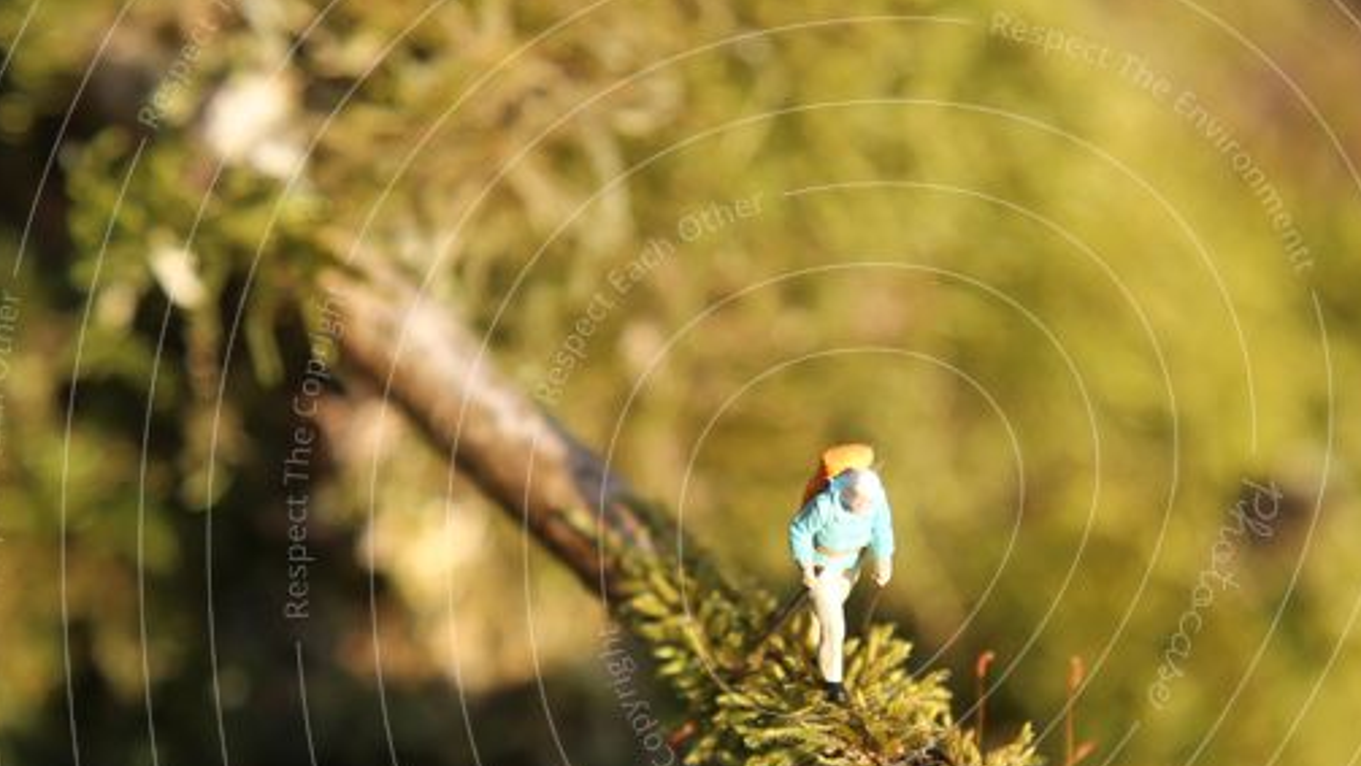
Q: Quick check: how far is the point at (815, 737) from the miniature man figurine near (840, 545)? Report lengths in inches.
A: 0.6 inches.
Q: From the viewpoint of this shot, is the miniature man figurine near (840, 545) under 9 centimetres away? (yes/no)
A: No.
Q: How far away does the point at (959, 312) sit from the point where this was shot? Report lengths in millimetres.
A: 245 millimetres.
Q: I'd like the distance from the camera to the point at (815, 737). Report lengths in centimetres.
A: 16.9 centimetres.
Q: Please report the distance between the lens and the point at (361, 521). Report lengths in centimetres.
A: 23.4 centimetres.
